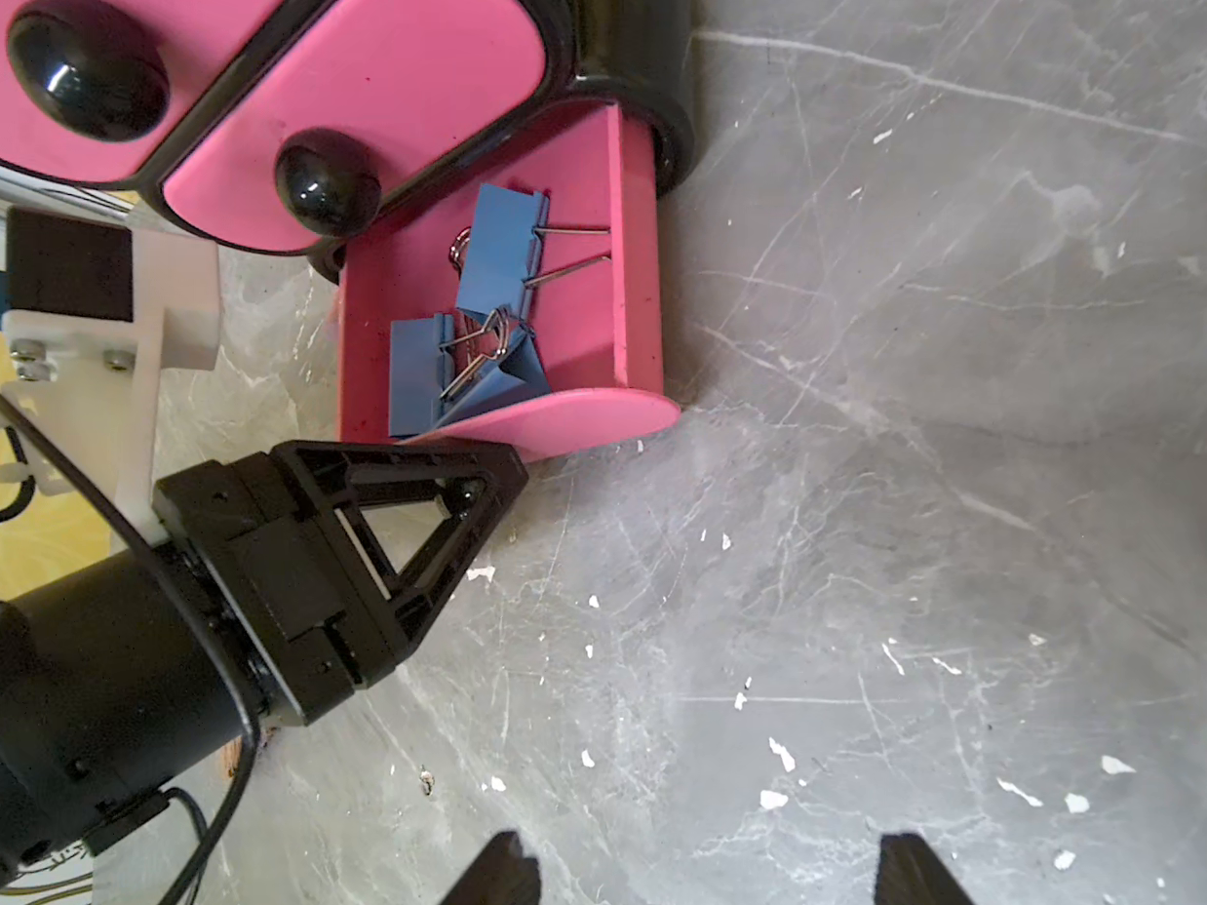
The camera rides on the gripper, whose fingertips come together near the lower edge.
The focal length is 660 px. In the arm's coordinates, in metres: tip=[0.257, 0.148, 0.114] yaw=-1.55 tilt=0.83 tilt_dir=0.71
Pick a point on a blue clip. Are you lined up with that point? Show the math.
Blue clip: pixel (417, 336)
Where the gripper would land if lowered vertically: (924, 738)
Gap right in the image ≈ -0.208 m
Gap up in the image ≈ 0.143 m
Image right, in the arm's axes = (cos(yaw), sin(yaw)) = (cos(-1.55), sin(-1.55)) = (0.021, -1.000)
Image up, in the arm's axes = (-sin(yaw), cos(yaw)) = (1.000, 0.021)
Move = gap right * image right + gap up * image up = -0.208 * (0.021, -1.000) + 0.143 * (1.000, 0.021) = (0.139, 0.211) m
New position = tip + move = (0.257, 0.148) + (0.139, 0.211) = (0.396, 0.359) m
Distance to move = sqrt(0.139^2 + 0.211^2) = 0.253 m
Lined up (within 0.02 m)? 0.253 >= 0.02, so no
